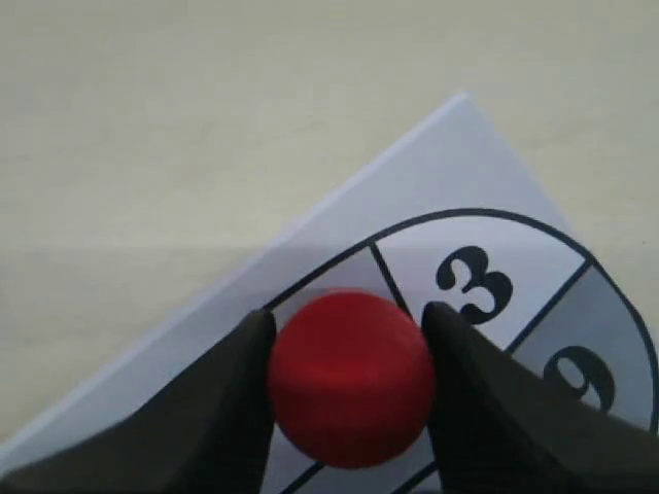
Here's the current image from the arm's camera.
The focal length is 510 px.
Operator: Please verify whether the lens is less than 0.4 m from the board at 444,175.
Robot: yep
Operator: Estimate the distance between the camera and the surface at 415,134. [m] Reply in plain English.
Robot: Around 0.157 m.
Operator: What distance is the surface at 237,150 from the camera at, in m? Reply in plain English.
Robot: The depth is 0.158 m.
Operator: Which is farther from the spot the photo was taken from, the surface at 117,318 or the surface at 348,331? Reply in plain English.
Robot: My answer is the surface at 117,318.
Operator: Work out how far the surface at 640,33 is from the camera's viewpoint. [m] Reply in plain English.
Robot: Looks like 0.161 m.
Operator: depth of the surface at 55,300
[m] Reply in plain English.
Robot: About 0.154 m from the camera.
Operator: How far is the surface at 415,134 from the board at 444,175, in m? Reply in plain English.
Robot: About 0.016 m, straight-line.
